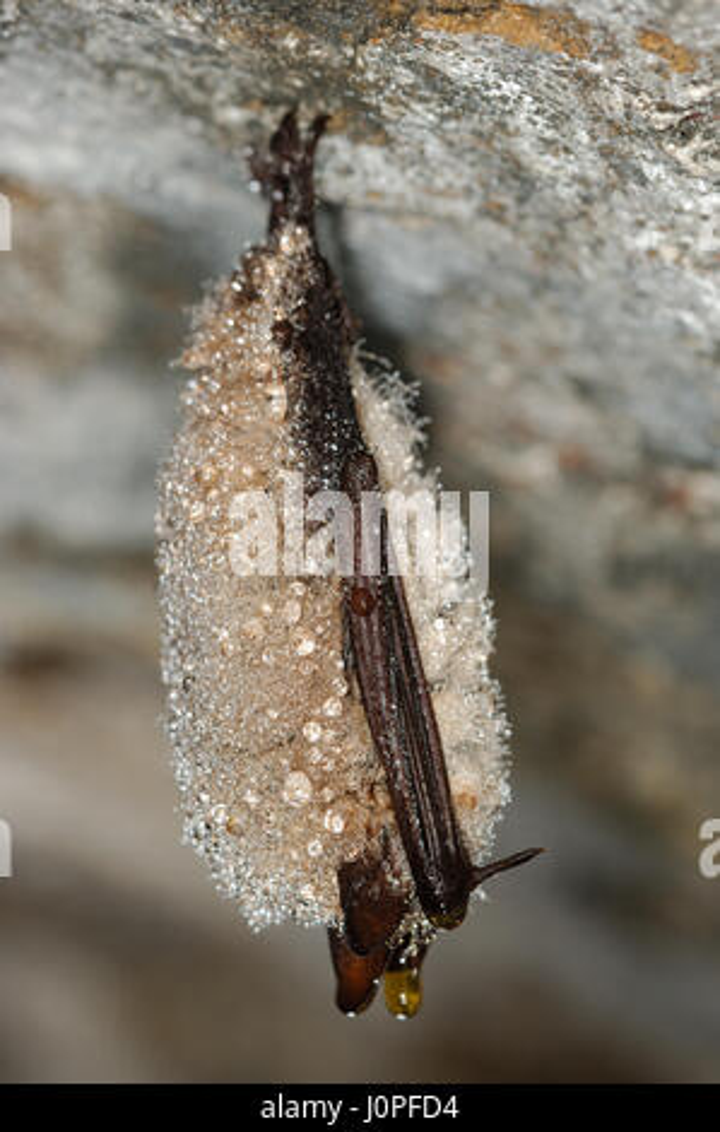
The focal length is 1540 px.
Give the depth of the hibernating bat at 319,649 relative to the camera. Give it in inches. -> about 4.7 inches
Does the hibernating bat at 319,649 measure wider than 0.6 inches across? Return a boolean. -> true
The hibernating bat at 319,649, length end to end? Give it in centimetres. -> about 7.1 centimetres
